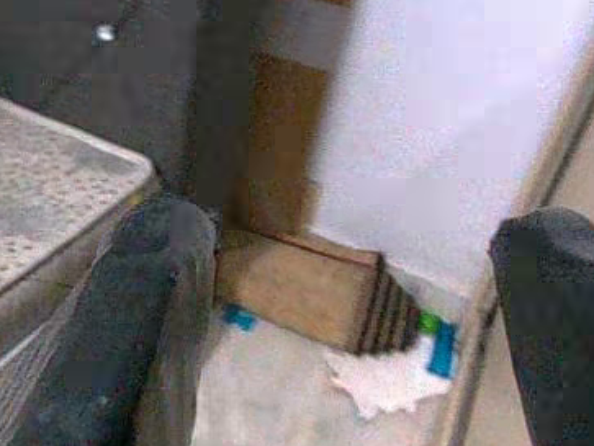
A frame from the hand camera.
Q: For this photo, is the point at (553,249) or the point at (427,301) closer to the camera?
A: The point at (553,249) sits closer.
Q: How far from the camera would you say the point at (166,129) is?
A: The point at (166,129) sits about 82.5 cm away.
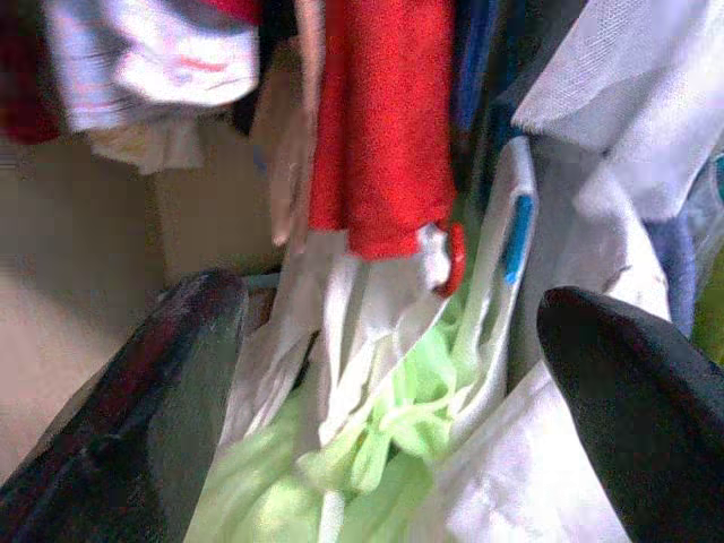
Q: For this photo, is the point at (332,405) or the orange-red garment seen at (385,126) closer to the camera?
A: The orange-red garment seen at (385,126) sits closer.
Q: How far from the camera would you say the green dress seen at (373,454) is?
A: The green dress seen at (373,454) sits about 26.7 cm away.
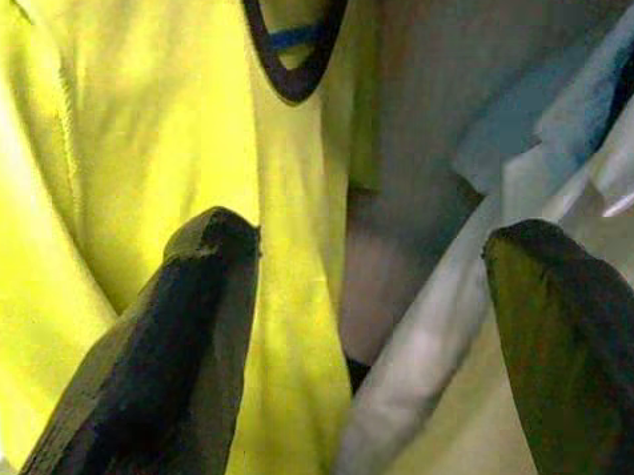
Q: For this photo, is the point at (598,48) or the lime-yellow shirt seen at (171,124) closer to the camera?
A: The lime-yellow shirt seen at (171,124) sits closer.
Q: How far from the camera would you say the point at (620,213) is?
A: The point at (620,213) sits about 20.6 cm away.
